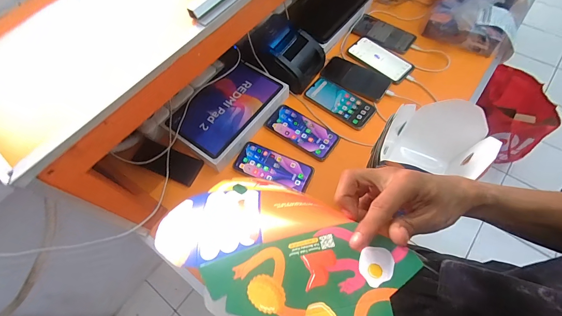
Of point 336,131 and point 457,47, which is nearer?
point 336,131

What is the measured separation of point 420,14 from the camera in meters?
0.87

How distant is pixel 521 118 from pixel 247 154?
4.386ft

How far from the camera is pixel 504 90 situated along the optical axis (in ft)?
5.13

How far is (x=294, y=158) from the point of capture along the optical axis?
65.7 centimetres

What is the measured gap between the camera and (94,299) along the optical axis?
1160 mm

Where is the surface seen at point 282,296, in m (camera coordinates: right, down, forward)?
(0.001, 0.115, 0.241)

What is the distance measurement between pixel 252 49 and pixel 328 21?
0.975 feet

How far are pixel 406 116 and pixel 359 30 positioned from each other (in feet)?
1.64

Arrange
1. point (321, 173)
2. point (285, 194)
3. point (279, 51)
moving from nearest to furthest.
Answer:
point (285, 194)
point (321, 173)
point (279, 51)

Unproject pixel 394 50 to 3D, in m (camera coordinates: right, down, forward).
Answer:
(0.309, -0.296, 0.799)

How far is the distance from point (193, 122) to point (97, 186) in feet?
0.92

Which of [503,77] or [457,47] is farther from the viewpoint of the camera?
[503,77]

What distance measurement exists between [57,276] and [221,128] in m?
0.81

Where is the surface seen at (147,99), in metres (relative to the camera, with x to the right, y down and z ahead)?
(-0.190, -0.084, 0.405)

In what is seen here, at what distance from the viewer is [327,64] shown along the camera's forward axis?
778mm

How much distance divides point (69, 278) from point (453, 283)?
46.04 inches

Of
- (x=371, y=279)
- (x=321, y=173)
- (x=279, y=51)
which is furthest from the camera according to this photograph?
(x=279, y=51)

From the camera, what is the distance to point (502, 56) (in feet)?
2.61

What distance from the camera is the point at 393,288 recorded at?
226 millimetres

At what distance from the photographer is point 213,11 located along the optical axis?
427 millimetres

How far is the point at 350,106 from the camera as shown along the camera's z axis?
715mm
